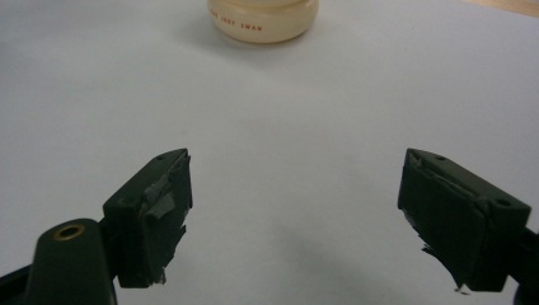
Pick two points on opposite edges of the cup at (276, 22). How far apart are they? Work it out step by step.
Physical size: about 8.7 cm
Edge pixels: (214, 22), (313, 22)
Size in the image = 313 - 214 = 99 px
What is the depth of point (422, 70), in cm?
22.9
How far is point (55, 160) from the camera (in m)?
0.172
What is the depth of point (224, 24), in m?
0.235
